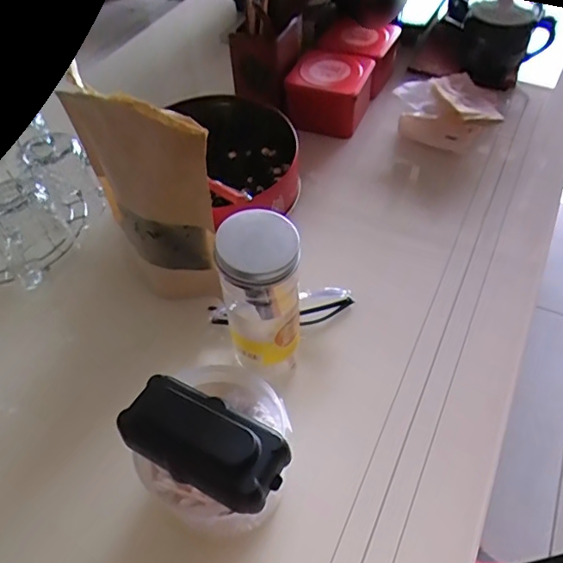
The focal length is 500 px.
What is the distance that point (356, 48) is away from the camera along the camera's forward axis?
676 millimetres

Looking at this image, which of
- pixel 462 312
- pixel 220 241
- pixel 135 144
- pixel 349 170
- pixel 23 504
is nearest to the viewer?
pixel 220 241

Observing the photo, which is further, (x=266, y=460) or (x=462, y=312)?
(x=462, y=312)

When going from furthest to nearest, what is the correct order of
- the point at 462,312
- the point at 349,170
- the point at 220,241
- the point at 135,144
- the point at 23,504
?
the point at 462,312 → the point at 349,170 → the point at 23,504 → the point at 135,144 → the point at 220,241

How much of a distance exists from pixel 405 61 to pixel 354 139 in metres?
0.158

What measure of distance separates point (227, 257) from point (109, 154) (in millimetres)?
148

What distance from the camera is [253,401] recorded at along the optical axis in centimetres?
37.5

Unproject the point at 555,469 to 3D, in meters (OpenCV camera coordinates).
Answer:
(0.464, 0.318, 0.853)

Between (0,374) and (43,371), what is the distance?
0.040m

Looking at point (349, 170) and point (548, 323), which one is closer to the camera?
point (349, 170)

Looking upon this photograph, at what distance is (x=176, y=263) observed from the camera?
45.9 cm

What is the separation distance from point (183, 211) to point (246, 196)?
111mm

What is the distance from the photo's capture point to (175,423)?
30.9cm

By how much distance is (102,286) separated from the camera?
0.524 m

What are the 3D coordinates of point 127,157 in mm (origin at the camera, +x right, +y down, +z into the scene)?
(-118, -95, 386)

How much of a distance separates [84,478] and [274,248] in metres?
0.350

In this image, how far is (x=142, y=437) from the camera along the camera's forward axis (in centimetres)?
31.3

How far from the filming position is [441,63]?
2.251 ft

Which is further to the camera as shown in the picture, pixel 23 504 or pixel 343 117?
pixel 343 117

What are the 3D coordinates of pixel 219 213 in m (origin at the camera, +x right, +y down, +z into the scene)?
(-0.060, -0.066, 0.483)

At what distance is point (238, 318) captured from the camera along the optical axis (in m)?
0.374

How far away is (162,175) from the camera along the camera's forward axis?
0.379 metres

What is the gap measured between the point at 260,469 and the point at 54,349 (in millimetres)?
325
